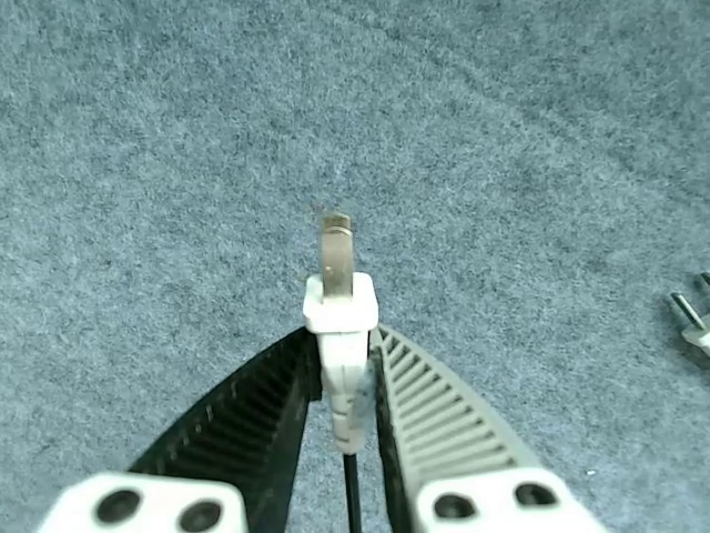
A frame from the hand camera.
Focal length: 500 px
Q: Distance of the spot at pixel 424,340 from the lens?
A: The camera is separated from the spot at pixel 424,340 by 199 millimeters.
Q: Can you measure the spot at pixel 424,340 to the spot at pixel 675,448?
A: A straight line from the spot at pixel 424,340 to the spot at pixel 675,448 would be 110 millimeters long.
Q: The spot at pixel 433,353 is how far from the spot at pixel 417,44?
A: Straight-line distance, the spot at pixel 417,44 to the spot at pixel 433,353: 115 millimeters.
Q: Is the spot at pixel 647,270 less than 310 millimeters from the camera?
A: Yes.
